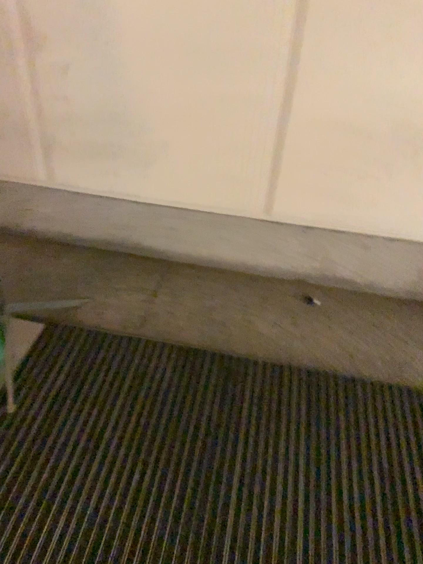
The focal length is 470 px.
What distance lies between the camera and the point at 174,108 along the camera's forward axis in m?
1.67

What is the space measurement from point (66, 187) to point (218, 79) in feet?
2.57

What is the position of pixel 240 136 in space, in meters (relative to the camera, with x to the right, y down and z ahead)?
(0.11, -0.51, 1.72)

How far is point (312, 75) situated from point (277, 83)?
0.38 ft

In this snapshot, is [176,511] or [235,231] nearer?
[176,511]

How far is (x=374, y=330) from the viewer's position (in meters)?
1.87

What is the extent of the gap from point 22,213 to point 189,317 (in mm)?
903

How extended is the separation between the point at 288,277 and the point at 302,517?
1.02 meters

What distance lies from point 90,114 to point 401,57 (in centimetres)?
107

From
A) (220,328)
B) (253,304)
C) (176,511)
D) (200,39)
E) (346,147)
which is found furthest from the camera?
(253,304)

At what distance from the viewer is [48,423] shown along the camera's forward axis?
1483mm

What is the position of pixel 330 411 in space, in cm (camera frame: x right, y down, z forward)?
(40, 45, 158)

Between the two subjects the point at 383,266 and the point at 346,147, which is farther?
the point at 383,266

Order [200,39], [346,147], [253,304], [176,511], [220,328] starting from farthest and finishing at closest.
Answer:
1. [253,304]
2. [220,328]
3. [346,147]
4. [200,39]
5. [176,511]

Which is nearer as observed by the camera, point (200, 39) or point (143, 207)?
point (200, 39)

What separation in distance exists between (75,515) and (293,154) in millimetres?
1360

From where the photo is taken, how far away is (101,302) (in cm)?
191

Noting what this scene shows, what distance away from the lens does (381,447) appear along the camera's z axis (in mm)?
1486

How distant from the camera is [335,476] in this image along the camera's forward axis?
4.61 feet

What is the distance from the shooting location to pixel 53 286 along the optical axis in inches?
77.2

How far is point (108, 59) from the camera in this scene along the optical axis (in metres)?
1.60

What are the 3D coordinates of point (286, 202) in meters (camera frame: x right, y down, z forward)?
(0.30, -0.29, 1.87)

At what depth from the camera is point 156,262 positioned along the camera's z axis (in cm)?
212
